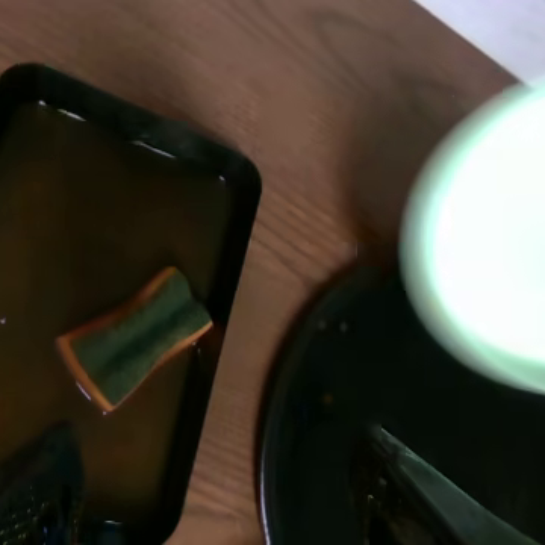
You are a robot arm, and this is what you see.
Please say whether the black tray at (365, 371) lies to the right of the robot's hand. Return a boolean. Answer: true
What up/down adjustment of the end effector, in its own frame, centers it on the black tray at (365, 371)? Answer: 18.0 cm down
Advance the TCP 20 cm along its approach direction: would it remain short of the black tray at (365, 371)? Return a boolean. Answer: true
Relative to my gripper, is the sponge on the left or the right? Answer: left
